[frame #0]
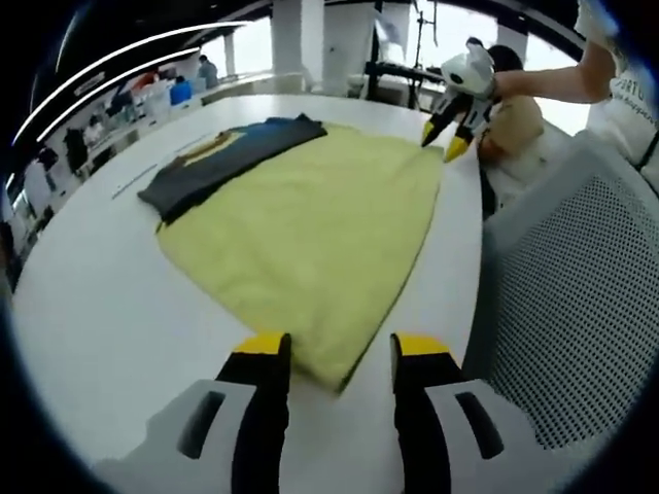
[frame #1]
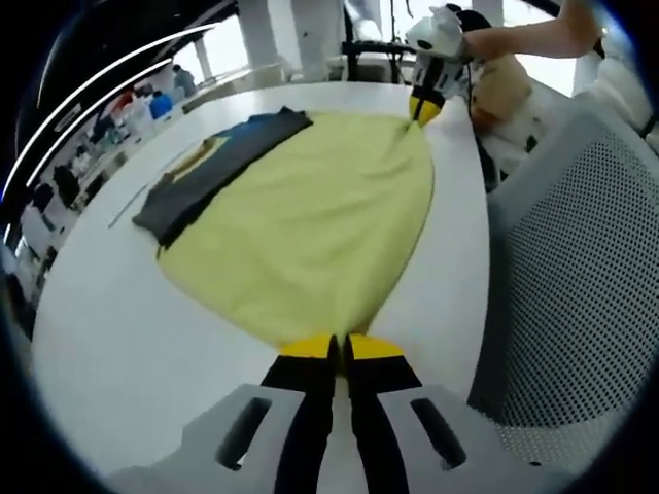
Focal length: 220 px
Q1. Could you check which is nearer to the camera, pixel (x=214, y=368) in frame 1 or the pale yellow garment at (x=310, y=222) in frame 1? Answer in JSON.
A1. {"answer": "pixel (x=214, y=368) in frame 1"}

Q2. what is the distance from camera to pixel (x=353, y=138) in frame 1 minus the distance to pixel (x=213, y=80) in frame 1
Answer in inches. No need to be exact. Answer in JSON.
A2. {"answer_in": -100}

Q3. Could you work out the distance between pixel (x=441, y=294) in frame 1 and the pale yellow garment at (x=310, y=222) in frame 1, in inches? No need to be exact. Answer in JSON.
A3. {"answer_in": 5}

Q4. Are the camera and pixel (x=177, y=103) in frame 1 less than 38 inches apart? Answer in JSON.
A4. {"answer": false}

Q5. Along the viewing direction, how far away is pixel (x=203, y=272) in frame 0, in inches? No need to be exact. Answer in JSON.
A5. {"answer_in": 6}

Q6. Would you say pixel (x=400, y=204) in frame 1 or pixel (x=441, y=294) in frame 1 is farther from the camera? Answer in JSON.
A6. {"answer": "pixel (x=400, y=204) in frame 1"}

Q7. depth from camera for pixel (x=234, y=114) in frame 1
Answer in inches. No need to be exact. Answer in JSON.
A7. {"answer_in": 19}

